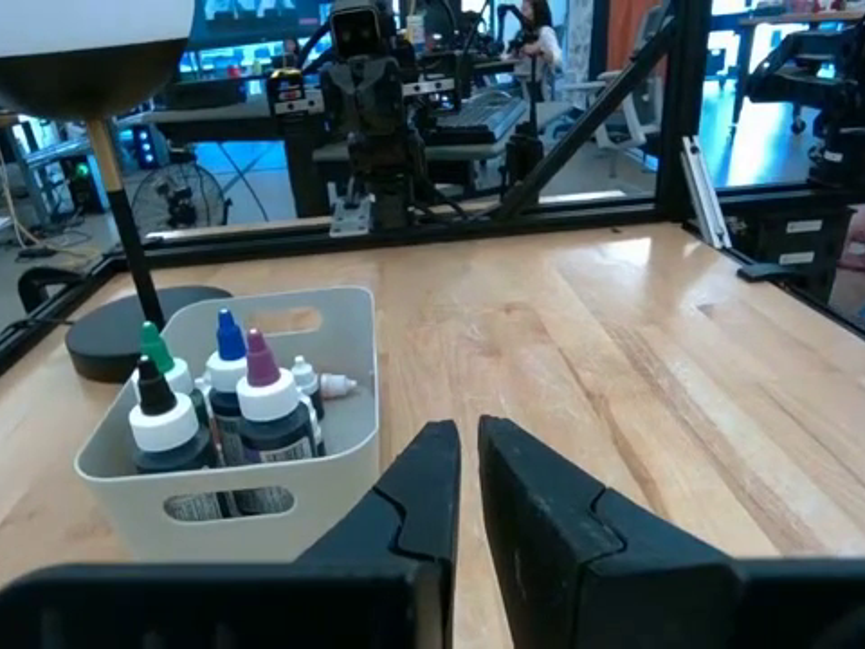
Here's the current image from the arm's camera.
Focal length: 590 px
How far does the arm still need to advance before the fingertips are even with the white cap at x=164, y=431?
Around 5.1 inches

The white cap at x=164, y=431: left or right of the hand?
Left

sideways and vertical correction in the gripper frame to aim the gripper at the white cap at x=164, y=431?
Left by 4.6 inches and down by 2.9 inches

